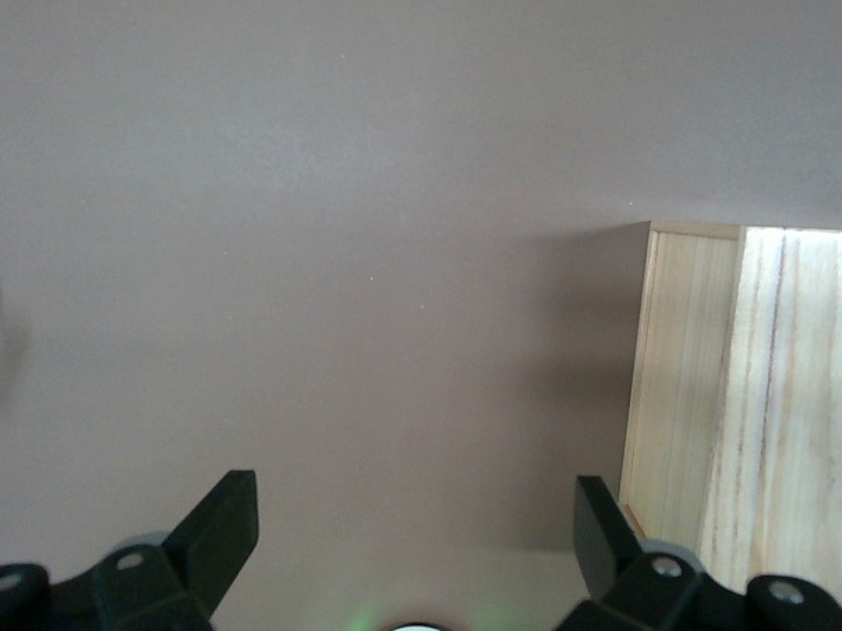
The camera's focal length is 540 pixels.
How far in the gripper's pointing direction does the box @ (781, 407) lie beyond the fingertips? Answer: About 24.3cm
Relative to the gripper, how far over to the left or right is the box @ (781, 407)? Answer: Right by 26.3cm
